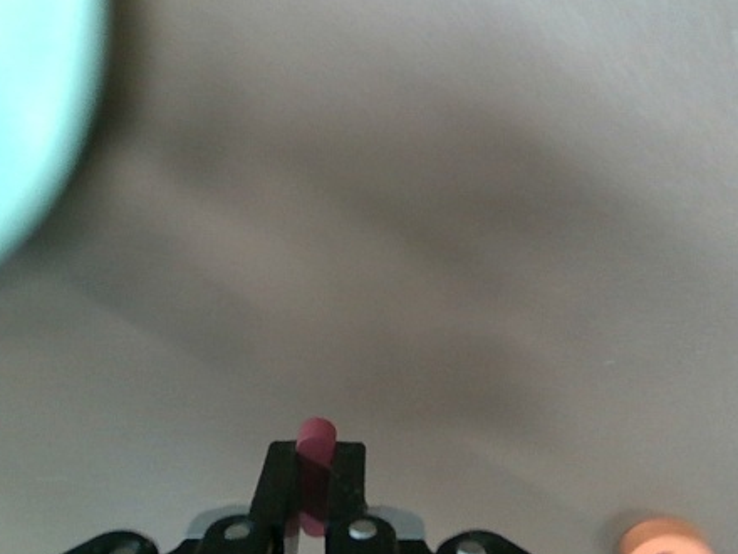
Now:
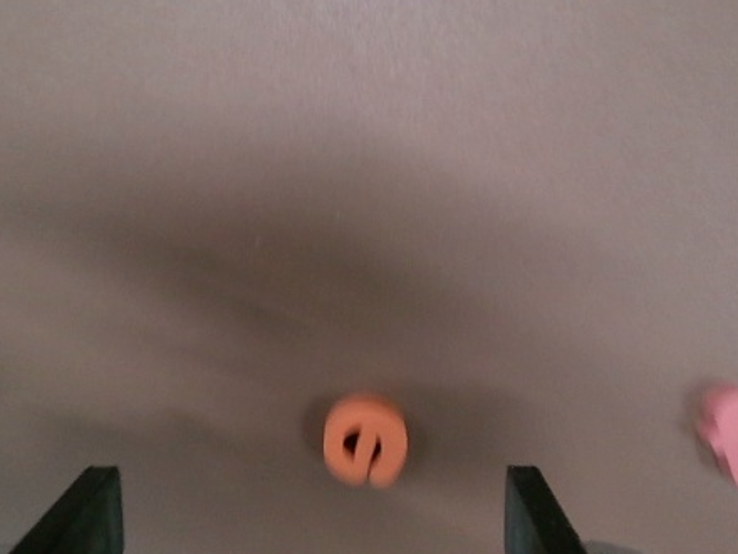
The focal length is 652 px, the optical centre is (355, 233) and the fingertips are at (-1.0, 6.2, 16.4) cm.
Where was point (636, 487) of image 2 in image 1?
out of view
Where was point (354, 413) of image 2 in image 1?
[668, 542]
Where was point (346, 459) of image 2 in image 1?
out of view
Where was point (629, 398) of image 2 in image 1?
out of view
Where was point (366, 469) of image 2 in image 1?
out of view
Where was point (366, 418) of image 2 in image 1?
[679, 549]
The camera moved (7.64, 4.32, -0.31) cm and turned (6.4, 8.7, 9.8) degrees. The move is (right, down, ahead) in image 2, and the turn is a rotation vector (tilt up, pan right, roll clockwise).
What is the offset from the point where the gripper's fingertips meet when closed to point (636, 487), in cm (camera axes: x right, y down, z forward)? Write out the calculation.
Match in image 1: out of view, so can't triangulate
Estimated depth ≈ 21.2 cm
Right of the camera = (x − centre x) × depth / focal length = (636 − 355) × 21.2 / 652 = 9.1 cm
Down from the camera = (y − centre y) × depth / focal length = (487 − 233) × 21.2 / 652 = 8.3 cm
Offset = (right, down, depth) − fingertips = (9.1, 8.3, 21.2) − (-1.0, 6.2, 16.4) = (10.1, 2.1, 4.8) cm
Is that point where the fingertips would close? no
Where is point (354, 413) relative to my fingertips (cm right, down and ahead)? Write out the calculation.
Match in image 1: (668, 542)
Lens distortion: small
With the camera's turn undone = (668, 542) rotated by (-6.4, -8.7, -9.8) degrees = (620, 562)
Disparity in x = 620 − 354 = 266 px
Pixels from centre = 620 − 355 = 265 px
Depth = (focal length × move right − pixels from centre × move ahead) / disparity = (652 × 7.64 − 265 × (-0.31)) / 266 = (4981.28 − (-82.15)) / 266 = 5063.43 / 266 = 19.0 cm
Right of the camera = (x − centre x) × depth / focal length = (354 − 355) × 19.0 / 652 = 0.0 cm
Down from the camera = (y − centre y) × depth / focal length = (413 − 233) × 19.0 / 652 = 5.2 cm
Offset = (right, down, depth) − fingertips = (0.0, 5.2, 19.0) − (-1.0, 6.2, 16.4) = (1.0, -1.0, 2.6) cm
Is that point where the fingertips would close? no
